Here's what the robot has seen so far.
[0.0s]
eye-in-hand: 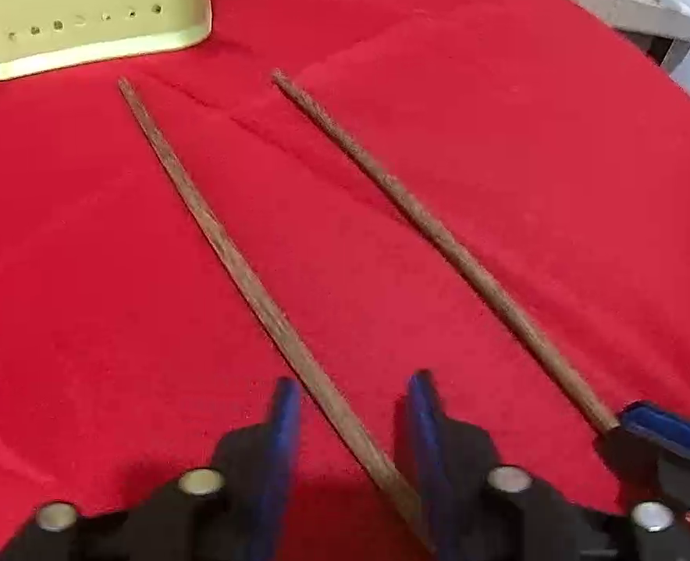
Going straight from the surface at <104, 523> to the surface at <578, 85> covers 32.8 centimeters.
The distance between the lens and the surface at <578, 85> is 27.1 centimeters.
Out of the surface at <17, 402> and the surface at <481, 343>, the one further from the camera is the surface at <481, 343>.
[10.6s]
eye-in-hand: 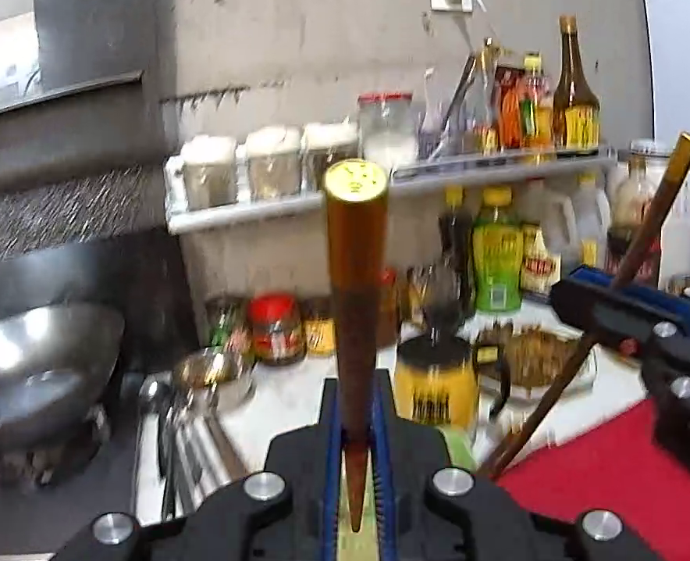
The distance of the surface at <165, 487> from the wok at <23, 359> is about 33.3 centimeters.
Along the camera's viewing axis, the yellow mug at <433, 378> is 50.1 centimeters out.
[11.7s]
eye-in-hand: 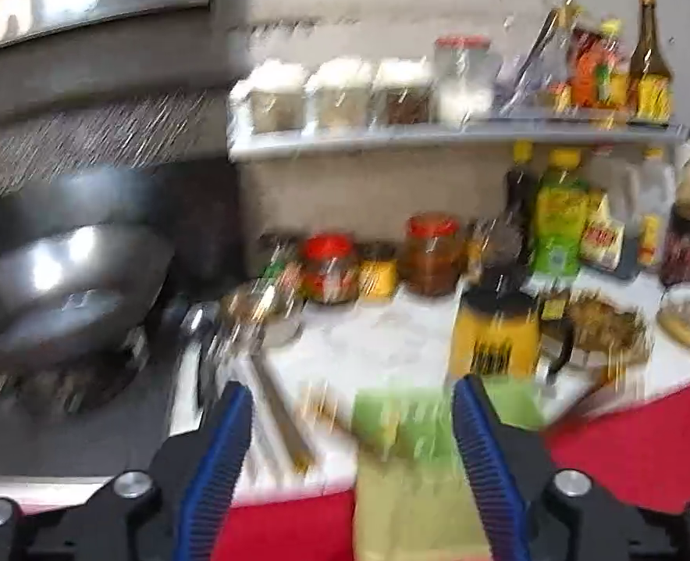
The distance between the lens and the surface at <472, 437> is 10.7 centimeters.
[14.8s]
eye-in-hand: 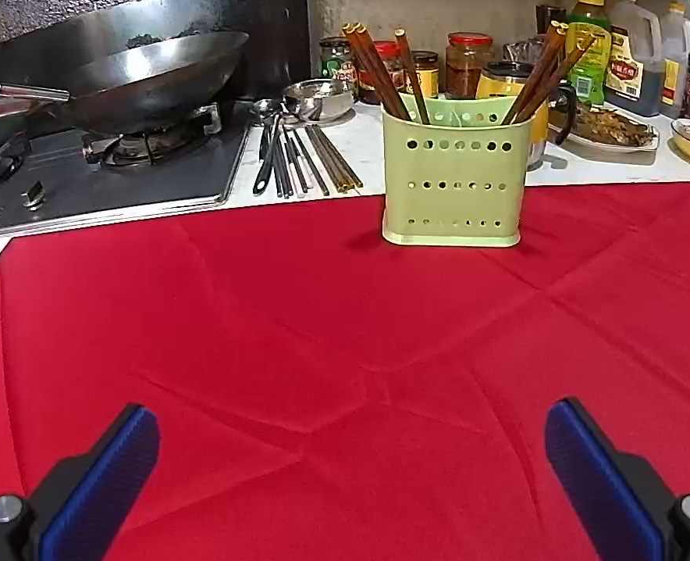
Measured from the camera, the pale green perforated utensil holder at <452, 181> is 42.9 centimeters away.
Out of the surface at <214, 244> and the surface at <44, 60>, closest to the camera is the surface at <214, 244>.
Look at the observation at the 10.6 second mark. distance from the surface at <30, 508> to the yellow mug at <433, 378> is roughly 52.1 centimeters
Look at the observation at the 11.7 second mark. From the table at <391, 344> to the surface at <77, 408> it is 43.7 centimeters.
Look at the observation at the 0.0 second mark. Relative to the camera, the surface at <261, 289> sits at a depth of 15.0 centimeters.
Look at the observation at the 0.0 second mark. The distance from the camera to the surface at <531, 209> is 19.3 centimeters.
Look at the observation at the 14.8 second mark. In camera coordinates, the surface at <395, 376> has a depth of 34.3 centimeters.
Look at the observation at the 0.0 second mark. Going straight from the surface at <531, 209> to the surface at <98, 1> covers 23.8 centimeters.
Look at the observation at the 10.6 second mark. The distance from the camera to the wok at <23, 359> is 63.0 centimeters.
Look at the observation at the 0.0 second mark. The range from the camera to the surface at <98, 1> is 19.7 centimeters.
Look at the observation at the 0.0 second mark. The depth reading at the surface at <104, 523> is 7.1 centimeters.
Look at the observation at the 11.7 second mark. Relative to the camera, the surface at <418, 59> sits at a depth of 70.8 centimeters.
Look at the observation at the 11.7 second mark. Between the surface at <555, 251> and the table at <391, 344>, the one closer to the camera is the table at <391, 344>.
